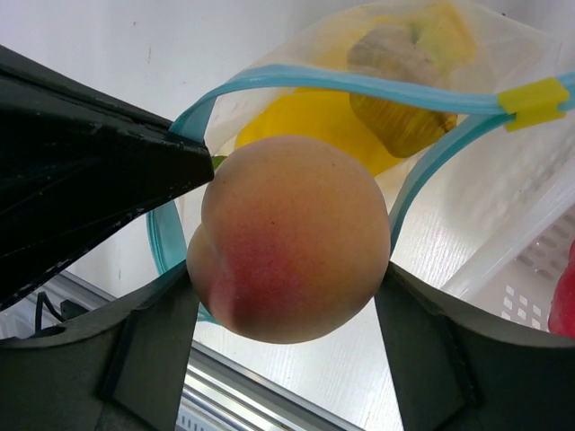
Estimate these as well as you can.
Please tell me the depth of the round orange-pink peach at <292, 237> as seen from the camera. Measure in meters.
0.105 m
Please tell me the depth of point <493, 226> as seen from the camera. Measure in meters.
0.250 m
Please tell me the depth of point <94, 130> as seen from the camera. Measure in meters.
0.086 m
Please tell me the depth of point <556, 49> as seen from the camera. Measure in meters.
0.206 m
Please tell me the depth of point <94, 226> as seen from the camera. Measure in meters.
0.101 m
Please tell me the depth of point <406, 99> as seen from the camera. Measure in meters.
0.109 m
